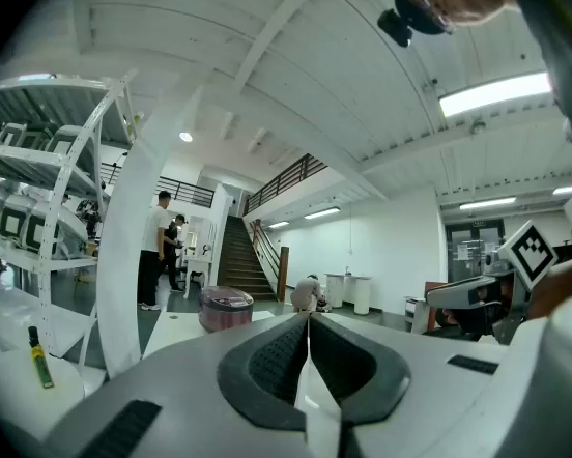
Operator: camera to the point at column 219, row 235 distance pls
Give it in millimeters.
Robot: approximately 2934 mm
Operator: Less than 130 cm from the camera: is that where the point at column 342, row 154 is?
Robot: no
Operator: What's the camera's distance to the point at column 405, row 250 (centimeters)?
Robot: approximately 248.2 cm
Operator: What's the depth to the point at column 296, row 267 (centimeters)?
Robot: approximately 513.1 cm
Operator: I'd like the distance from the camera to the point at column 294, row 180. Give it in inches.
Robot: approximately 165.9 in
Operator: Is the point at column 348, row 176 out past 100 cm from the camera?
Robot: yes
